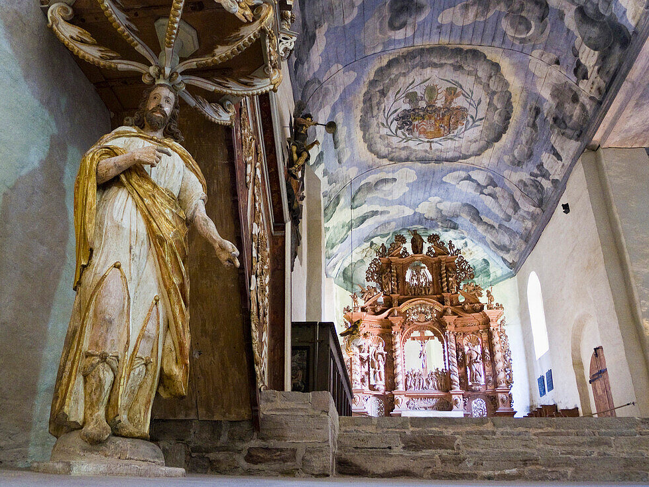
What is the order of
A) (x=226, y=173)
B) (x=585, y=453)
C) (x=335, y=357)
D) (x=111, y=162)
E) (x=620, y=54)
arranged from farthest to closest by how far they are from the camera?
1. (x=620, y=54)
2. (x=335, y=357)
3. (x=585, y=453)
4. (x=226, y=173)
5. (x=111, y=162)

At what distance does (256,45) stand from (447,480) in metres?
3.00

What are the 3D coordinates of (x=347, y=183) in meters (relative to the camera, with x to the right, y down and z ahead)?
(0.54, -1.39, 13.07)

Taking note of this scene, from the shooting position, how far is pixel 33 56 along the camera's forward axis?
2.64 m

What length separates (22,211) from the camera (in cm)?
250

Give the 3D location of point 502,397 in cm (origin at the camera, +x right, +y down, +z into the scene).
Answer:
(432, 373, 1379)

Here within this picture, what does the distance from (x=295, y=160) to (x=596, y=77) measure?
5.19 m

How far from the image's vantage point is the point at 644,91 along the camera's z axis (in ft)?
26.9

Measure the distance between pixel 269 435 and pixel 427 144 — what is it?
10354 mm

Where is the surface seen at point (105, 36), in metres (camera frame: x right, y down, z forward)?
(-1.08, -1.02, 2.76)

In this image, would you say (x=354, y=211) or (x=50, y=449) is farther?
(x=354, y=211)

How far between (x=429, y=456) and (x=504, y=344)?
11325mm

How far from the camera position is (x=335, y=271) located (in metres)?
16.5

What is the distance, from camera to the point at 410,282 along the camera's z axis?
15.8 meters

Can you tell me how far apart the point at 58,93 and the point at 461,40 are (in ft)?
27.6

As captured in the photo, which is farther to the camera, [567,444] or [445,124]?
[445,124]

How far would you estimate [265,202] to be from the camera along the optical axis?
192 inches

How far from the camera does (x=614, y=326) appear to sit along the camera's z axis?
8747 millimetres

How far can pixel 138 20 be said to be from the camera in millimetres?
2669

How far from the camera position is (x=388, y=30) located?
938cm

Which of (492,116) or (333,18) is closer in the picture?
(333,18)

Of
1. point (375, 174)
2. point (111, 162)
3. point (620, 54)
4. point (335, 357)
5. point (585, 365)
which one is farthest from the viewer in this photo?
point (375, 174)

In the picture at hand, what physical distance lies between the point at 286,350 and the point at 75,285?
133 inches
